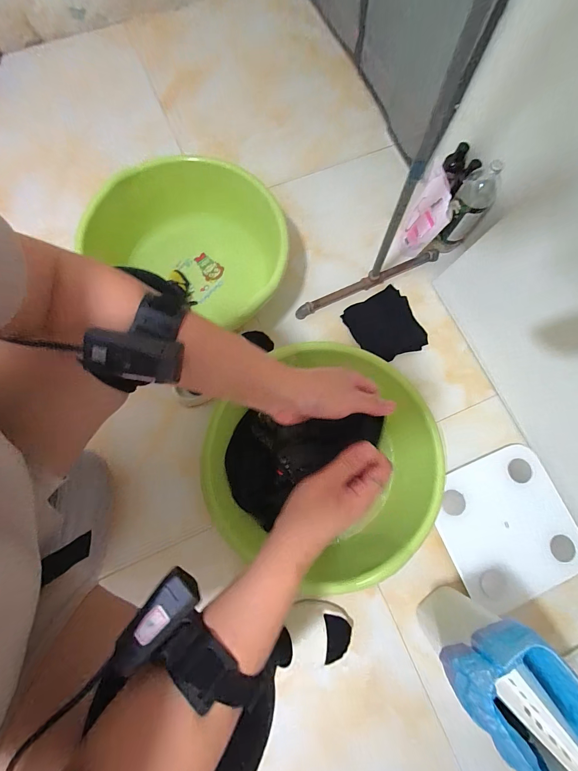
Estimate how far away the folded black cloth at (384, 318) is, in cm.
82.9
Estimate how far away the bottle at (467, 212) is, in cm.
82.0
